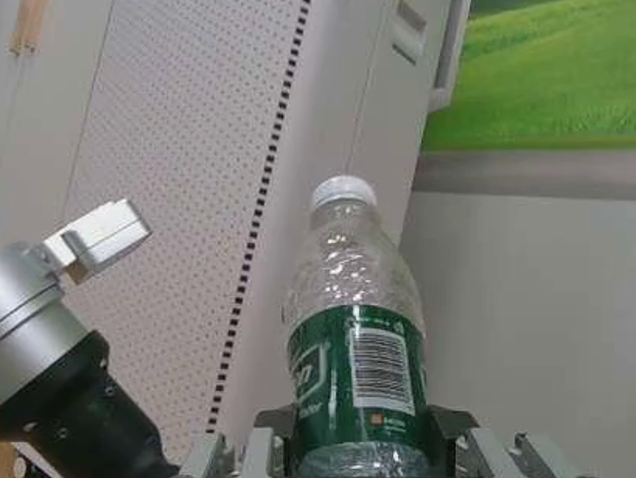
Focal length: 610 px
[request] Distance from camera to point (506,120): does it exceed 2900 mm?
[reply] no
[request] Which of these two is further from the camera: point (461,338), point (260,315)?
[reply] point (461,338)
[request] the camera and point (159,159) less than 600 mm apart?
[reply] no
